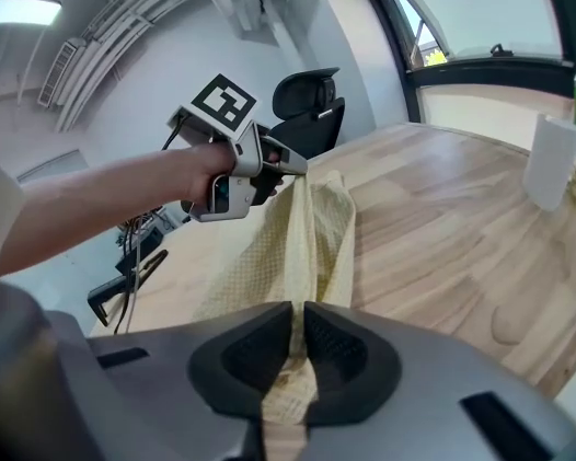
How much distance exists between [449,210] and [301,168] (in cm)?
21.1

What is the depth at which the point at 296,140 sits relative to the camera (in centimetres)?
60.4

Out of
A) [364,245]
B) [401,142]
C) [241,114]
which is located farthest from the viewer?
[401,142]

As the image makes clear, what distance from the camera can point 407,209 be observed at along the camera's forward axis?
189mm

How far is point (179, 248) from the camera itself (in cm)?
48.1

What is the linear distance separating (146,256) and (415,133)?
1098 mm

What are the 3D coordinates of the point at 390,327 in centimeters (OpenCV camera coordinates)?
(4.6, 4.6, 6.2)

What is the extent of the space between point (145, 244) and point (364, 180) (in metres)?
0.845

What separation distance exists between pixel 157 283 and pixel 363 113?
1270mm

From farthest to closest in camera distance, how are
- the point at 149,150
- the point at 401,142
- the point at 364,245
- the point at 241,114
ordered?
the point at 149,150 > the point at 401,142 > the point at 364,245 > the point at 241,114

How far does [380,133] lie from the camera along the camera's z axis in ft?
1.508

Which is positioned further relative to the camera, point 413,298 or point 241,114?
point 241,114

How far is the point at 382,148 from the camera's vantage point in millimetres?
362

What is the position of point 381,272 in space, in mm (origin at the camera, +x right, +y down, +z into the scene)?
(95, 44, 152)

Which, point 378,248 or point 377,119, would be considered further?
point 377,119

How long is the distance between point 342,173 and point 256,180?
8.76 inches

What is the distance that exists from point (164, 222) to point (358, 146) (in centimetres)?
224.1

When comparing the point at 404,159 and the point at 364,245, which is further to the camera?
the point at 404,159

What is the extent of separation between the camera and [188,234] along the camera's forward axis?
0.528 metres

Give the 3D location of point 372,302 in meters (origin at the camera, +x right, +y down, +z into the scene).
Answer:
(0.077, 0.068, 0.135)

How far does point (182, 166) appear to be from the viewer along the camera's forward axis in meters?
0.154

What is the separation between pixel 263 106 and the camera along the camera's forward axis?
1.469 m

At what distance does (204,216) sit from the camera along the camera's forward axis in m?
0.183
